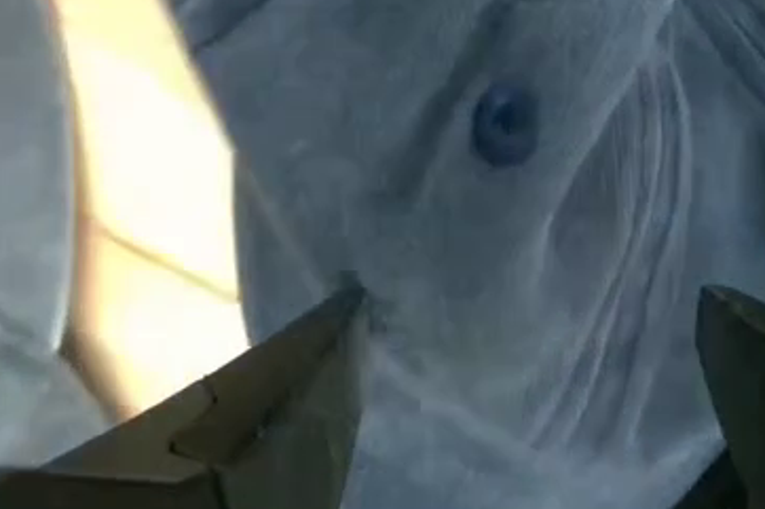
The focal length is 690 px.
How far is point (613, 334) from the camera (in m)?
0.16
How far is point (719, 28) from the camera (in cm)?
14.0
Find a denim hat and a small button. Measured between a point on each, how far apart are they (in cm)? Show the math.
Denim hat: pixel (622, 66), depth ≈ 13.4 cm
Small button: pixel (510, 108), depth ≈ 13.5 cm
Offset across the image ≈ 2.3 cm
Depth offset = 13.5 - 13.4 = 0.1 cm
Total distance = √(offset across the image² + depth offset²) = √(2.3² + 0.1²) = 2.3 cm
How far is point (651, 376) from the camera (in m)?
0.16
